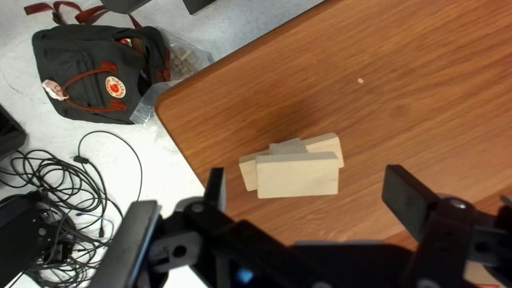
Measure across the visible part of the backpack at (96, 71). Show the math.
Actual size ≈ 28.7 cm
Endpoints: (83, 120), (110, 26)
Size in the image = sqrt((110 - 83)^2 + (120 - 26)^2) = 98 px
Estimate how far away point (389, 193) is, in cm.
15.5
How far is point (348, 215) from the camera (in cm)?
31.8
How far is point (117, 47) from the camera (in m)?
0.763
